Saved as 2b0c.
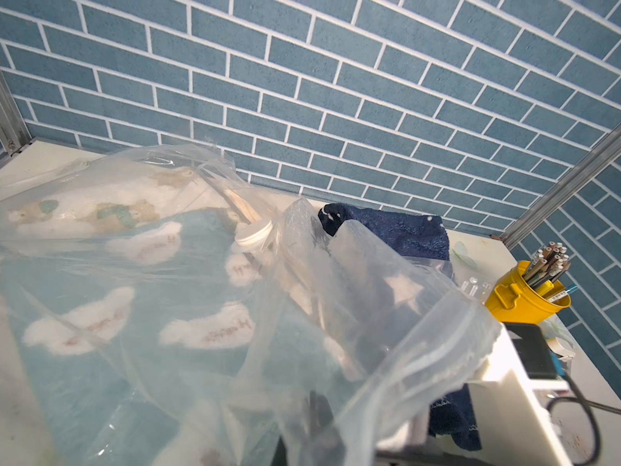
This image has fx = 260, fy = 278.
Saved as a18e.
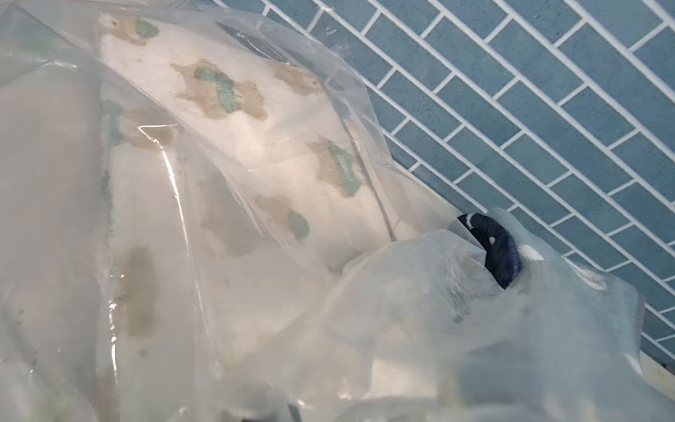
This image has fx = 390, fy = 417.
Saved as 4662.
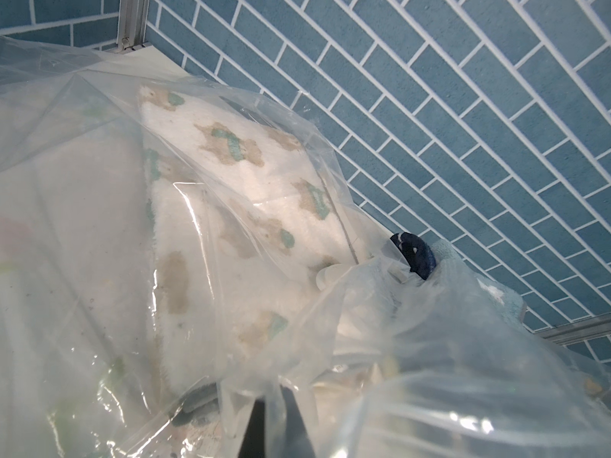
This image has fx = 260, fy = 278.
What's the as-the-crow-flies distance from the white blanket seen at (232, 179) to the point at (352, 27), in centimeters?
31.9

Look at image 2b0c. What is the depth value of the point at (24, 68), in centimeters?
43.3

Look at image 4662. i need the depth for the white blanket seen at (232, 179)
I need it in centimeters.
27.1

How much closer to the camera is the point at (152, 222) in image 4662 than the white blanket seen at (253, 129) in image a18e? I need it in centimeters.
11.2

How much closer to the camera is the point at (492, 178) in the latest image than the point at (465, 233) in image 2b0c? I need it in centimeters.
16.9

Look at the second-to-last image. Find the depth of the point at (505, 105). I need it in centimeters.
54.3

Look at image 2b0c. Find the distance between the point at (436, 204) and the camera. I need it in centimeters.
68.0

